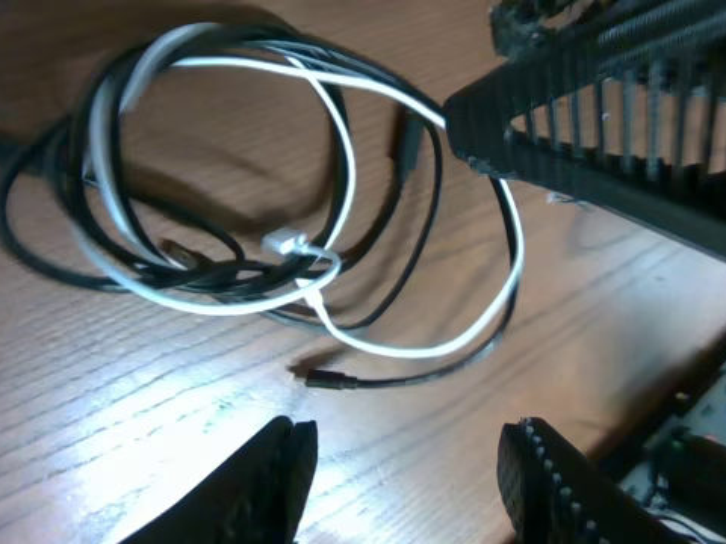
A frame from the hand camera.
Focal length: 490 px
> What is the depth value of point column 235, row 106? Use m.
0.229
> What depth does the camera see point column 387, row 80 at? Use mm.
256
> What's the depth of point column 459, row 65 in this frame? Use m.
0.279
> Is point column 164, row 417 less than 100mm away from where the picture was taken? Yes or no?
no
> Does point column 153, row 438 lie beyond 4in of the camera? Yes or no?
yes
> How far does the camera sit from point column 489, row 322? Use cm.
30.8
